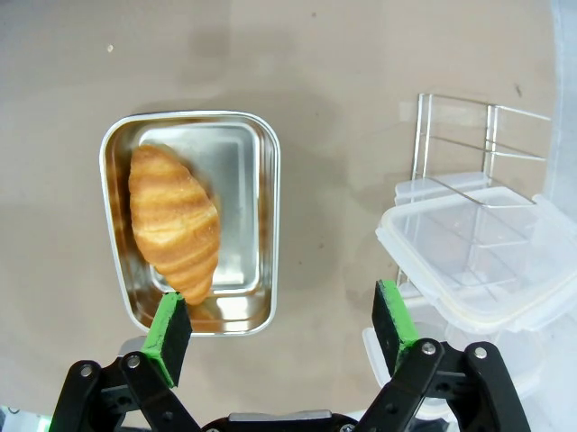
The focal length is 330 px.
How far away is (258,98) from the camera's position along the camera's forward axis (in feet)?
0.849

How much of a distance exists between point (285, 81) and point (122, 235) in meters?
0.189

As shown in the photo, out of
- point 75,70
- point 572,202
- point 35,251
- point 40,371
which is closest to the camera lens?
point 75,70

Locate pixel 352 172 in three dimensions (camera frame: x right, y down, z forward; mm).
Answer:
(54, -45, 292)

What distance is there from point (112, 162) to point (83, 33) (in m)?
0.127

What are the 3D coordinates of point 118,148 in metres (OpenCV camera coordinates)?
(-0.148, -0.063, 0.247)

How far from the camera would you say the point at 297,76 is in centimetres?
25.8

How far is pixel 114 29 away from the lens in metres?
0.218

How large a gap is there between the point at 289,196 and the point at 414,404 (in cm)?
23.3

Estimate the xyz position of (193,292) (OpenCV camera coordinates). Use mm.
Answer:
(-82, 59, 261)

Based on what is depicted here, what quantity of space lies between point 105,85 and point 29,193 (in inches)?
5.24

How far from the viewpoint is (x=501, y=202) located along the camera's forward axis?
0.332 metres

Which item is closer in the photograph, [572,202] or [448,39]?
[448,39]

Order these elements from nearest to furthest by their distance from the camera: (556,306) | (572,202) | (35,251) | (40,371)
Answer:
(556,306)
(35,251)
(40,371)
(572,202)

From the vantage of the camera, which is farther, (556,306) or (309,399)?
(309,399)

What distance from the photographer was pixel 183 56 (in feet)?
0.777

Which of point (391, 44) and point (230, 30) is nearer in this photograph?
point (230, 30)

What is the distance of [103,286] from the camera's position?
28.8cm

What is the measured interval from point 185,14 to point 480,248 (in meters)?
0.396

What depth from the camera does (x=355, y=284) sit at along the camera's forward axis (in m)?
0.330

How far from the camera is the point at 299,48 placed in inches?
9.86

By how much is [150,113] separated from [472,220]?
346 mm

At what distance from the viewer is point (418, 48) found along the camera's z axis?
0.265 metres
